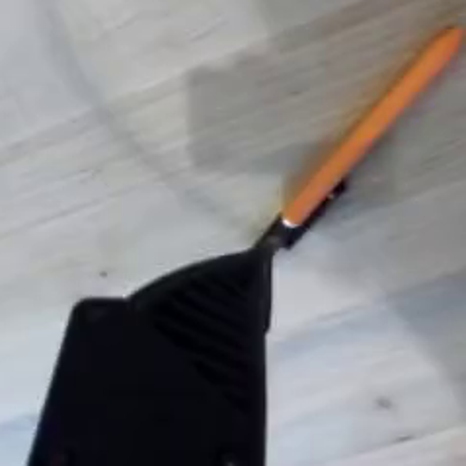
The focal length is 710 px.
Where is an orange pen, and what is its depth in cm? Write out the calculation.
Position in the image: (320, 188)
Opposite edges: (278, 237), (458, 27)
Size in pixels = √((458 - 278)² + (237 - 27)²) = 277 px
Actual size ≈ 11.7 cm
Distance from the camera = focal length · actual size / size in pixels = 710 · 11.7 / 277 = 30.0 cm
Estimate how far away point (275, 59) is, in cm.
30.0
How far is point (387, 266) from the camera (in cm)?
33.6
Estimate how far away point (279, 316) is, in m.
0.35
